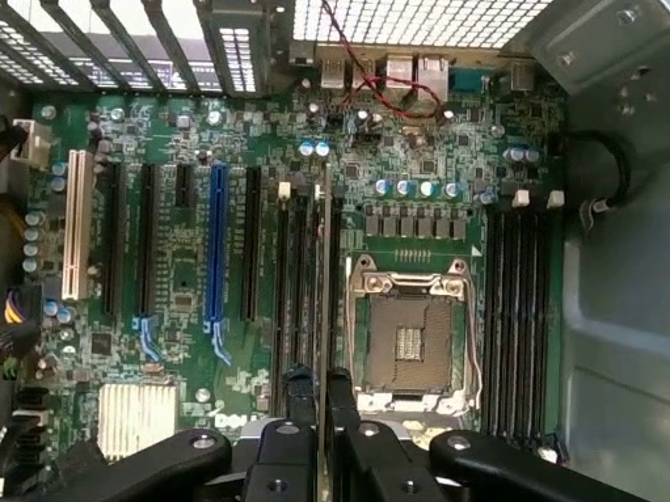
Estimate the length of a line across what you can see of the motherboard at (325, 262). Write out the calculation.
True span ≈ 31.8 cm
Opposite edges: (24, 278), (558, 251)
Apparent span = sqrt((558 - 24)^2 + (278 - 251)^2) = 535 px
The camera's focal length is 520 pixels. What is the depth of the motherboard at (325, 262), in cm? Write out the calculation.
Distance from the camera = focal length * true span / apparent span = 520 * 31.8 / 535 = 30.9 cm
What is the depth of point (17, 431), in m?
0.28
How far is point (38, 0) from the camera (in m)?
0.20
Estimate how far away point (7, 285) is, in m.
0.30
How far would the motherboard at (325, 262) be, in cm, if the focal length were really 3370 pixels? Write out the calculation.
Distance from the camera = focal length * true span / apparent span = 3370 * 31.8 / 535 = 200.3 cm
